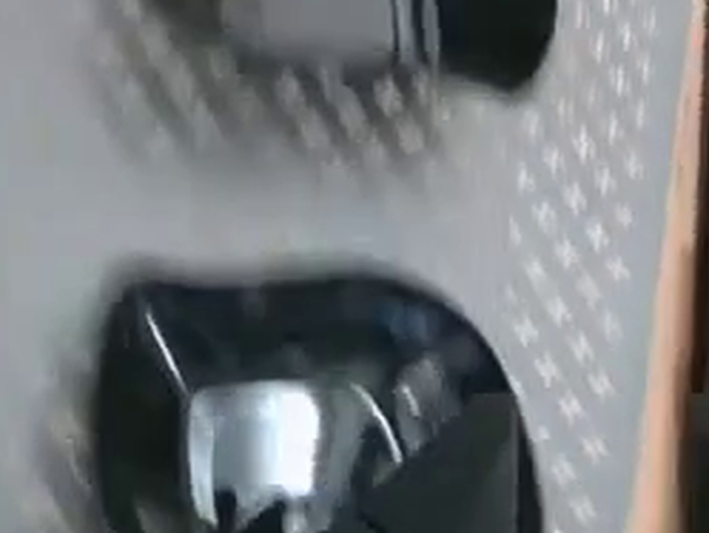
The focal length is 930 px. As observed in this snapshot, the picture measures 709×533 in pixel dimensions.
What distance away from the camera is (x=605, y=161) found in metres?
0.262

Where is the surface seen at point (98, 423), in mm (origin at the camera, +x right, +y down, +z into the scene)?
(-48, 30, 189)

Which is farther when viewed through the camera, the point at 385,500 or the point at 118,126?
the point at 118,126

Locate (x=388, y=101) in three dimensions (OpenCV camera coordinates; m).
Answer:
(0.010, -0.042, 0.237)

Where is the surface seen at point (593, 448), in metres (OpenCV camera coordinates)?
(0.064, 0.049, 0.240)

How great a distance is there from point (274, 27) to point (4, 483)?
0.114 meters

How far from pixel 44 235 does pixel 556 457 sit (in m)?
0.131

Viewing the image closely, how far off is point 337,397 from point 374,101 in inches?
3.23

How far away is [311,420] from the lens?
18.8 centimetres

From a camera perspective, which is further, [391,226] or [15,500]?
[391,226]

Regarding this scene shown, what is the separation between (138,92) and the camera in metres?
0.217

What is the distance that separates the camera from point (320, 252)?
0.720ft

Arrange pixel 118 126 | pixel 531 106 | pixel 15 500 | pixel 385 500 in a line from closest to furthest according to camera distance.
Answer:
pixel 385 500 → pixel 15 500 → pixel 118 126 → pixel 531 106

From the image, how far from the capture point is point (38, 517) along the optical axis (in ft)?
0.621

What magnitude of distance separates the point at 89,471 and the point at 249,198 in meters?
0.068

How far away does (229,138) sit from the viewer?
0.221 meters

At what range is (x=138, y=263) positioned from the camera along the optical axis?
207mm

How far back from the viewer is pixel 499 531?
8.2 centimetres

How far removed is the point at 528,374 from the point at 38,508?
0.374 feet

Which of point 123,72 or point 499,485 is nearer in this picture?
point 499,485

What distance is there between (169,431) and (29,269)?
0.047 meters

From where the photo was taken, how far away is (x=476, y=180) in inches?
9.34

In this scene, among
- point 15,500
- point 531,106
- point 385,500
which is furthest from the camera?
point 531,106
